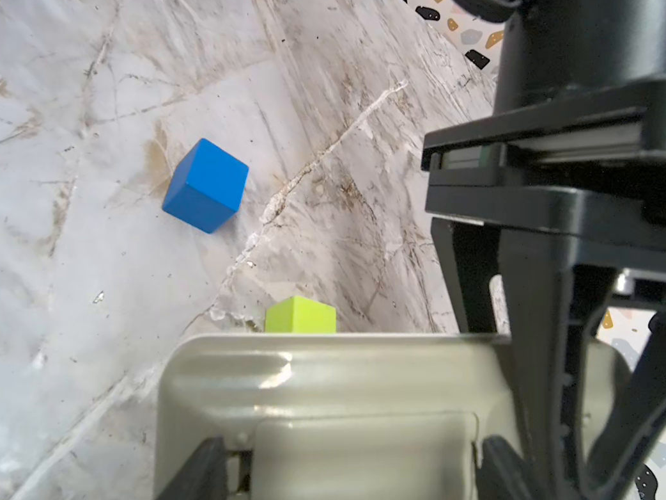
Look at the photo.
A gripper starting at the camera moves straight at a fixed speed. Which of the remote control near (334, 387) or the blue cube near (205, 185) takes more time to reach?
the blue cube
Does nudging the blue cube near (205, 185) toward the left edge of the picture mean closing in on the remote control near (334, 387) sideways?
no
Counting pixel rows from the top of the image, which of the remote control near (334, 387) or the blue cube near (205, 185) has the higher row index?
the remote control
